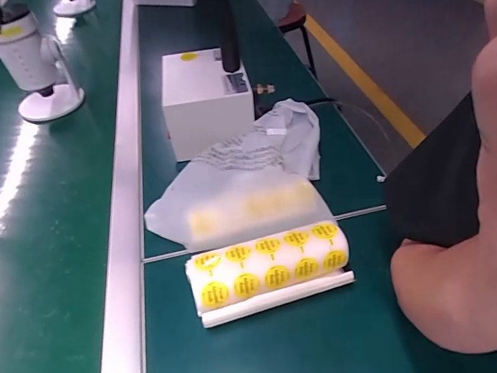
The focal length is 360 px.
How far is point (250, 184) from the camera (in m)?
0.49
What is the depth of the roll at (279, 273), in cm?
38.8
